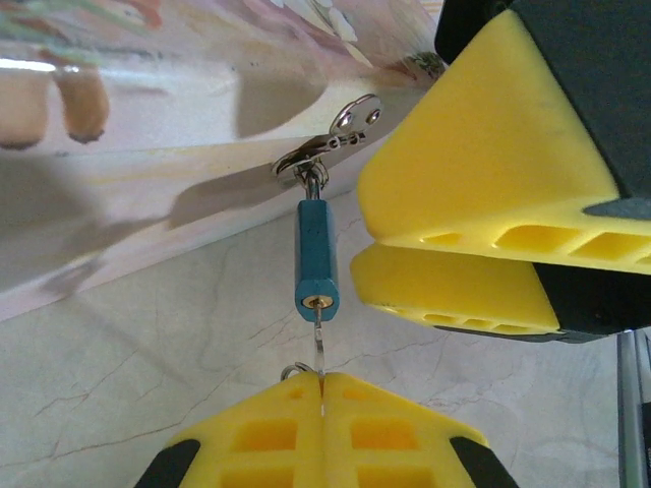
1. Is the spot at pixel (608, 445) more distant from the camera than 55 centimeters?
Nope
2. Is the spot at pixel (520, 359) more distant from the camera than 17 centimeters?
Yep
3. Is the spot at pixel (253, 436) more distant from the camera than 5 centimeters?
Yep
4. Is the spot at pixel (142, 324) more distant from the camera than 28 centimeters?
Nope
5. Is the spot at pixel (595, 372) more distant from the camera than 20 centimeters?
Yep
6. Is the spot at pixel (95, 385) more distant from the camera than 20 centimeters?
Nope
